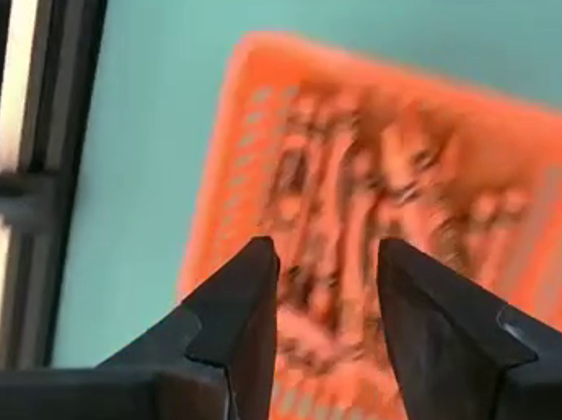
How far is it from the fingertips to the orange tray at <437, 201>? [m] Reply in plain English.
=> It's 0.088 m.
